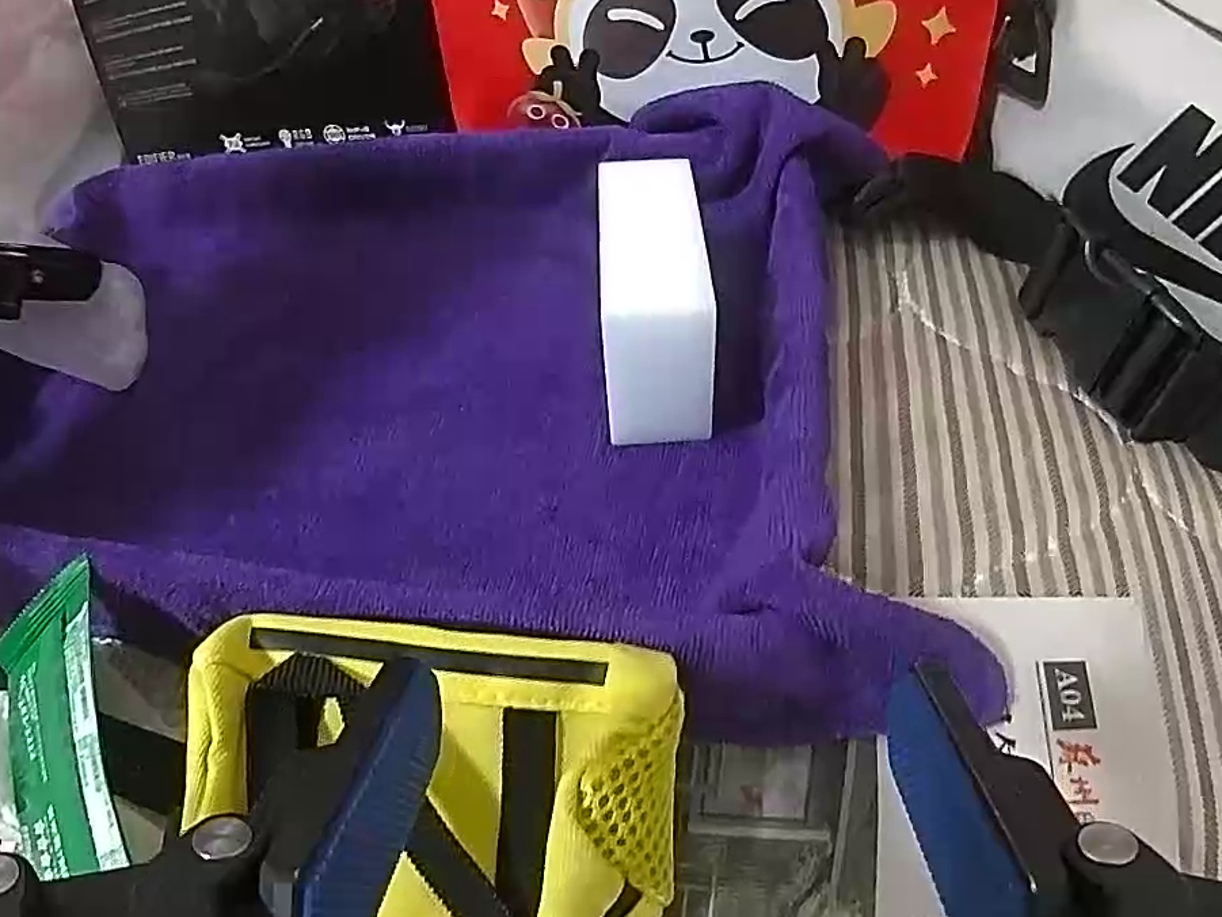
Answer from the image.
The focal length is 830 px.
With equal real widths, which would appear wider in the image: the yellow pouch or the white sponge block at [658, 286]?
(a) the white sponge block
(b) the yellow pouch
b
In a depth map coloured red for near and blue for far, would the yellow pouch be bluer than the white sponge block at [658, 286]?
(a) no
(b) yes
a
With pixel rows counted downward from the top edge, which has the larger row number, the yellow pouch or the white sponge block at [658, 286]?
(a) the white sponge block
(b) the yellow pouch
b
